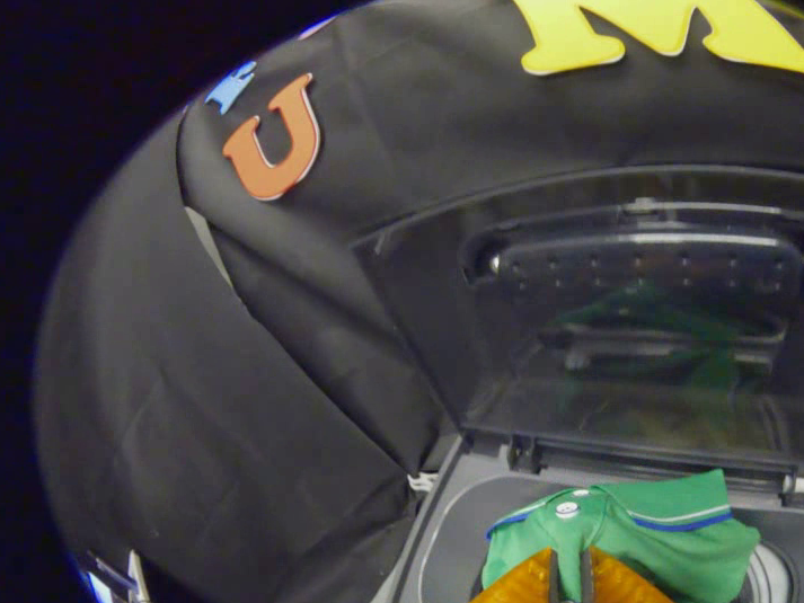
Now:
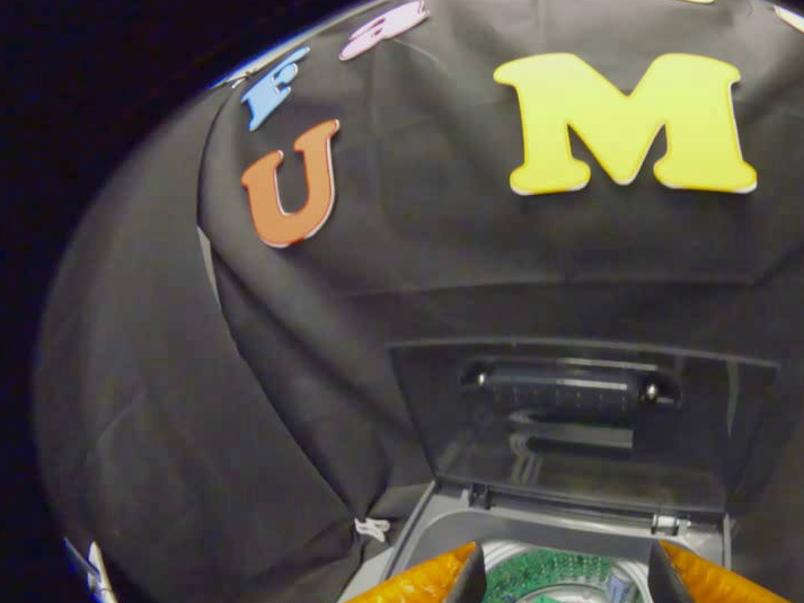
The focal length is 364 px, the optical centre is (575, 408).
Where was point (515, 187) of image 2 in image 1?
[531, 69]
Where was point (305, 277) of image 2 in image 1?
[306, 222]
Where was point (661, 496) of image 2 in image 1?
[793, 447]
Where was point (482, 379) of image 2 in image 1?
[497, 262]
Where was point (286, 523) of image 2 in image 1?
[333, 490]
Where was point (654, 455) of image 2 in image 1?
[796, 382]
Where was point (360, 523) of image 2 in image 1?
[413, 479]
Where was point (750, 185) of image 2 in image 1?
out of view
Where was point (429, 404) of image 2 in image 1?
[428, 320]
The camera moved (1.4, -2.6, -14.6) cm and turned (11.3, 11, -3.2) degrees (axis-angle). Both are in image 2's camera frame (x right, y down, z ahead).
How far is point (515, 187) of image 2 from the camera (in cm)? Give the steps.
In image 1: (531, 69)
Lens distortion: too large to triangulate
Depth ≈ 43.7 cm
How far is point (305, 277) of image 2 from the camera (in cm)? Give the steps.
In image 1: (306, 222)
Lens distortion: too large to triangulate
Depth ≈ 54.6 cm
